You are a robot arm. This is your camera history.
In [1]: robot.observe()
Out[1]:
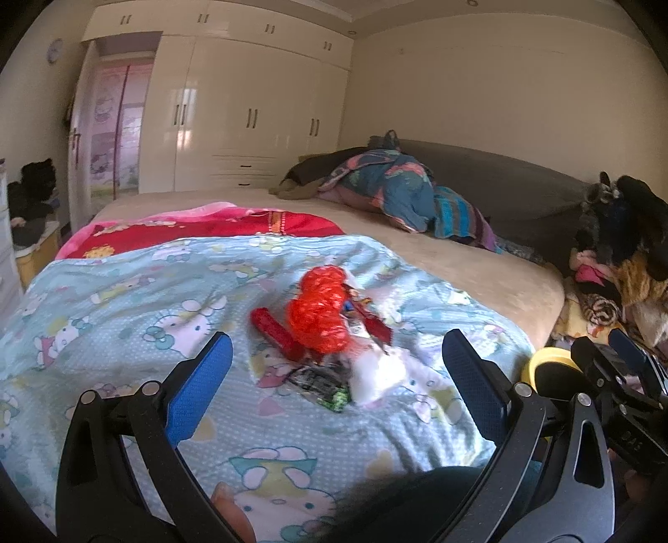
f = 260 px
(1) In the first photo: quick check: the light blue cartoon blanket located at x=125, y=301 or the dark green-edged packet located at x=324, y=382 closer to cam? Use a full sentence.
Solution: Of the light blue cartoon blanket located at x=125, y=301 and the dark green-edged packet located at x=324, y=382, the shallower in depth is the dark green-edged packet.
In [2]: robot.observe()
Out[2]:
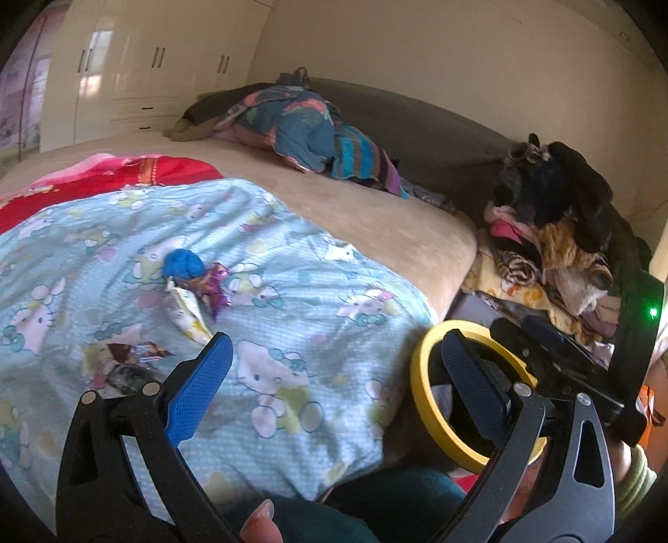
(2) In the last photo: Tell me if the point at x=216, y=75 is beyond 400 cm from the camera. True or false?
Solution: false
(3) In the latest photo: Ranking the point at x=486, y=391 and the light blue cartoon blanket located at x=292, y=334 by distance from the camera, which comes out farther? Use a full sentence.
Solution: From the camera's viewpoint, the farther of the point at x=486, y=391 and the light blue cartoon blanket located at x=292, y=334 is the light blue cartoon blanket located at x=292, y=334.
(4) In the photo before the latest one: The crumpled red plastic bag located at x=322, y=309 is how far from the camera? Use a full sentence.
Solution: In camera coordinates, the crumpled red plastic bag located at x=322, y=309 has a depth of 27.4 cm.
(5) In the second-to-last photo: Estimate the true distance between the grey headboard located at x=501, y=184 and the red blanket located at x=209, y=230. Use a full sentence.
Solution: Measured in 3D, the distance from the grey headboard located at x=501, y=184 to the red blanket located at x=209, y=230 is 180.5 cm.
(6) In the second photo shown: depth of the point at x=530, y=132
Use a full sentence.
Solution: From the lens, the point at x=530, y=132 is about 121.2 cm away.
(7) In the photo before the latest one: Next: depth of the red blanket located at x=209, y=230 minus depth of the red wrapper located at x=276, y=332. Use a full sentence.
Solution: The depth gap between the red wrapper located at x=276, y=332 and the farther red blanket located at x=209, y=230 is 37.6 cm.
